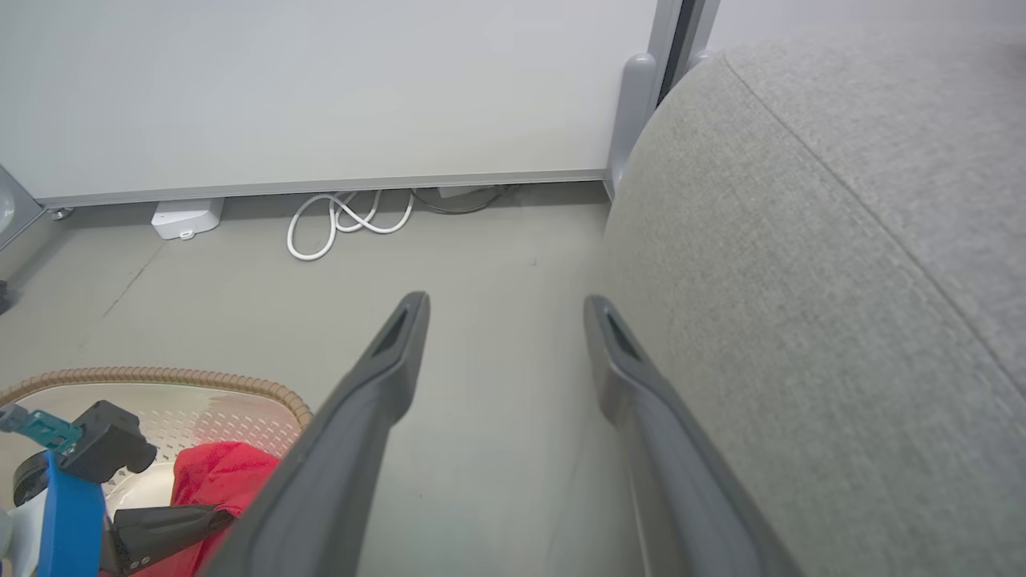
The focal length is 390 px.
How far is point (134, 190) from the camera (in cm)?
57.0
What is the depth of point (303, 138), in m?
0.53
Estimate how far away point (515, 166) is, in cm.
57.3
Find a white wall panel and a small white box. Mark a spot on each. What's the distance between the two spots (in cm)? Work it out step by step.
White wall panel: at (321, 79), depth ≈ 47.1 cm
Small white box: at (185, 217), depth ≈ 60.7 cm
Offset in the image plane ≈ 31.8 cm
Depth offset = 60.7 - 47.1 = 13.6 cm
Total distance = √(offset in the image plane² + depth offset²) = √(31.8² + 13.6²) = 34.6 cm
